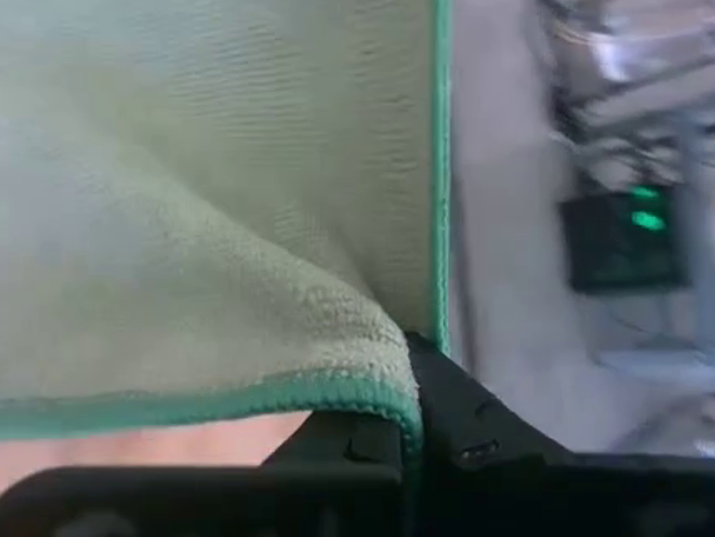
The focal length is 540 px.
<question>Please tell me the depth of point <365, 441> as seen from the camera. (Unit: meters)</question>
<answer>Approximately 0.064 m.</answer>
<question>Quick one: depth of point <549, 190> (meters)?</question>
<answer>Around 2.598 m.</answer>
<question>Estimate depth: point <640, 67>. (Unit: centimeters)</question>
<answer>309.0 cm.</answer>
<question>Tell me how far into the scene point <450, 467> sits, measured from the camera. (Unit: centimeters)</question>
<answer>I'd say 6.5 cm.</answer>
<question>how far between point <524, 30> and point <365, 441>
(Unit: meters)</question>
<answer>About 2.912 m, straight-line.</answer>
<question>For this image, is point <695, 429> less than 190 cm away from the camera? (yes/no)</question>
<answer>no</answer>
